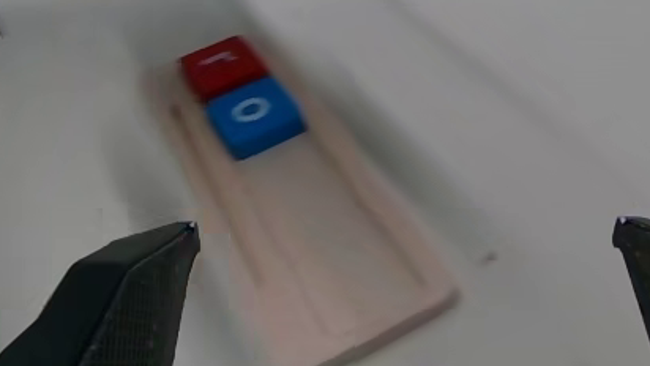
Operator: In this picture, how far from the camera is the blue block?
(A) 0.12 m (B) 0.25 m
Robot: B
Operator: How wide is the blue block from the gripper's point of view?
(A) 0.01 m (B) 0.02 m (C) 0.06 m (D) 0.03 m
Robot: D
